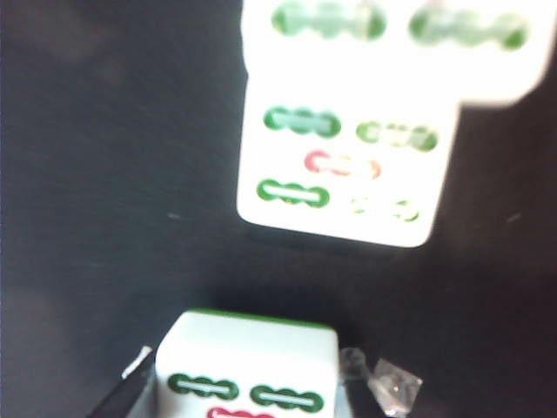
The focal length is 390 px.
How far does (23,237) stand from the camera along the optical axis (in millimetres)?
125

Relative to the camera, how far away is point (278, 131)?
88 mm

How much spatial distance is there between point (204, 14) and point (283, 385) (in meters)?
0.094

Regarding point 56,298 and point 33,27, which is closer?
point 33,27

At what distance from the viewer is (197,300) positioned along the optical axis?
12.4 cm

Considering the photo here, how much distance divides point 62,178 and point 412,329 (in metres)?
0.113

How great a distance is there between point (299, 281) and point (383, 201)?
42mm

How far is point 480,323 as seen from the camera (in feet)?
0.380

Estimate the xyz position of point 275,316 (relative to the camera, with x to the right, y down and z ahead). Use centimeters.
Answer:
(-0.3, 3.3, 12.3)

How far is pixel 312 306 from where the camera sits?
4.73 inches

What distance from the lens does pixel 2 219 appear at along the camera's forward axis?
0.407ft

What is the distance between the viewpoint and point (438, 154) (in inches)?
3.36

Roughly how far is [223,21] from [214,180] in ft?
0.136

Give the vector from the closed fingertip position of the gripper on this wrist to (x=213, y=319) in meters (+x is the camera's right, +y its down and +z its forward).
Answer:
(-0.010, -0.008, 0.012)

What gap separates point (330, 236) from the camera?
0.372ft

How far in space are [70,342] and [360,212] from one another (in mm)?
109

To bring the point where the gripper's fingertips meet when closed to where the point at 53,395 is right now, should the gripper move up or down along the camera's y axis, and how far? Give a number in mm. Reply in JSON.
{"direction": "down", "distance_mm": 28}

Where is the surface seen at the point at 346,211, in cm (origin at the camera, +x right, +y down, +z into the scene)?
(1.4, 0.0, 9.1)

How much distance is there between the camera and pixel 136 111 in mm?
110

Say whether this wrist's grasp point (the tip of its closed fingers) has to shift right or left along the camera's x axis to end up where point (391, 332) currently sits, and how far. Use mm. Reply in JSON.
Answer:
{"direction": "right", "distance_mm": 41}

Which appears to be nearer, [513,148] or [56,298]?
[513,148]

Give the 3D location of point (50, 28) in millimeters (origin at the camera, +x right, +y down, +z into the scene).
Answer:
(-63, -49, 106)

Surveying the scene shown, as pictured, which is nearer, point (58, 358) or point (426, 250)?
point (426, 250)

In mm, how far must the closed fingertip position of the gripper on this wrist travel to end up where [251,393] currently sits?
8
